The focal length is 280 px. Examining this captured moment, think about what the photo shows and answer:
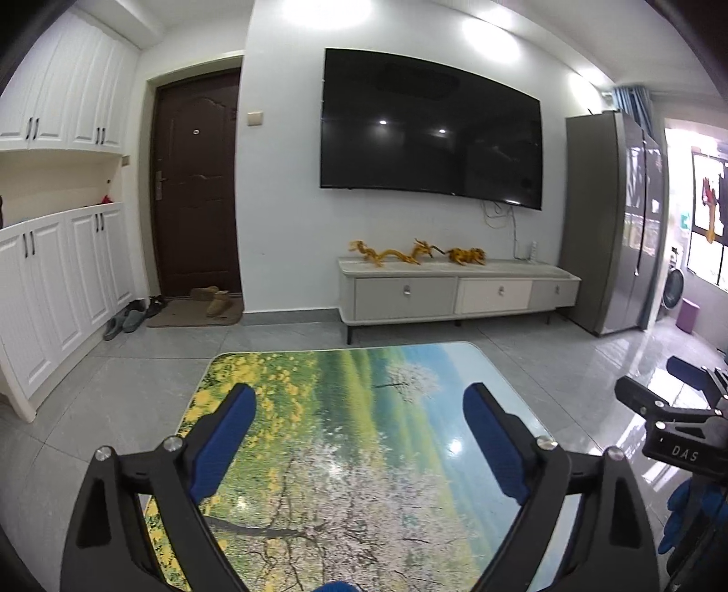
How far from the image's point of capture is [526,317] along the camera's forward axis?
1881 mm

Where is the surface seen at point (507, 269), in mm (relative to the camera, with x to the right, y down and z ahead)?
(938, -240, 1599)

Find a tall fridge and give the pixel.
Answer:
[609,218]

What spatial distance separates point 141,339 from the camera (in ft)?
4.666

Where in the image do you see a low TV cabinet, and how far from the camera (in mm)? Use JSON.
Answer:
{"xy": [455, 291], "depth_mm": 1503}

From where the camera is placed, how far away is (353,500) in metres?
0.269

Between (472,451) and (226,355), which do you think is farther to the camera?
(226,355)

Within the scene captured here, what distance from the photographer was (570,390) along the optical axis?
3.523ft

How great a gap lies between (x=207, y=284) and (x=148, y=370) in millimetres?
1124

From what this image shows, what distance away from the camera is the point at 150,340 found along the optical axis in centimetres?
142.7

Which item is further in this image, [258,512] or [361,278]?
[361,278]

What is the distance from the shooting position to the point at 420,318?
5.018ft

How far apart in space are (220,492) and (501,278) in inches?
66.34

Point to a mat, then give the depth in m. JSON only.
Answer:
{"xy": [195, 312], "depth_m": 1.815}

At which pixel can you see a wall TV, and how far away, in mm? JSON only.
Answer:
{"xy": [432, 127], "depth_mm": 1337}

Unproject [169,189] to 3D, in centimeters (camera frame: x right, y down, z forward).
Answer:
(-157.1, -97.3, 176.9)

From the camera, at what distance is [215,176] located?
1817 millimetres

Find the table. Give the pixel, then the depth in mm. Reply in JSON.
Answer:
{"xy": [346, 410], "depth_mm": 418}

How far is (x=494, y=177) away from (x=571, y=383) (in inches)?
51.92

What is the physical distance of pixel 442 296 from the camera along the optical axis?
1501 mm

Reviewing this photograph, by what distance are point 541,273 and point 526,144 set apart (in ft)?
3.002

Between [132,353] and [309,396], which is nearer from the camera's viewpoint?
[309,396]
